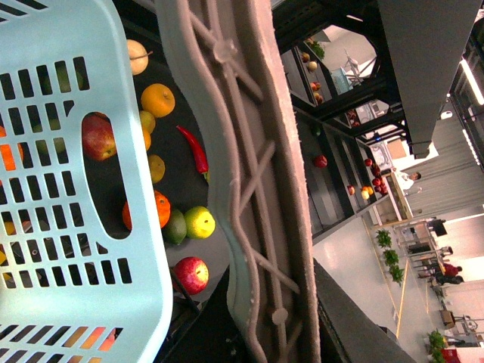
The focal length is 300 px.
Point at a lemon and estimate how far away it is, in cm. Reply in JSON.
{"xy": [200, 222], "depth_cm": 67.1}
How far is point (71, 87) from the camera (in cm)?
22.8
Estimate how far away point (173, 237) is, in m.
0.628
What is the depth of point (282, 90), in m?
0.067
